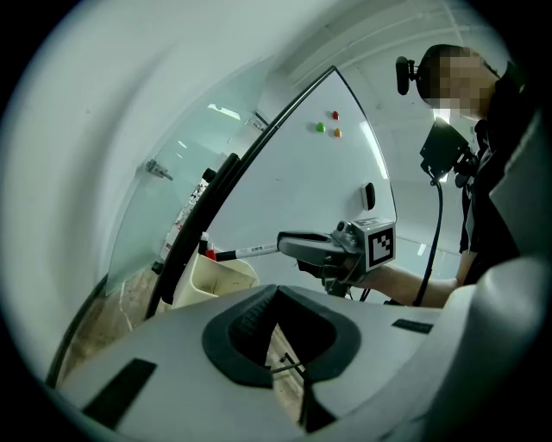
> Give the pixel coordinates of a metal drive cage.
I'd need a view that shows the metal drive cage, and this one doesn't.
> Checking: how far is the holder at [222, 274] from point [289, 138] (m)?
0.309 meters.
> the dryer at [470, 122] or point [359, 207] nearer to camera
I can't spot any dryer.
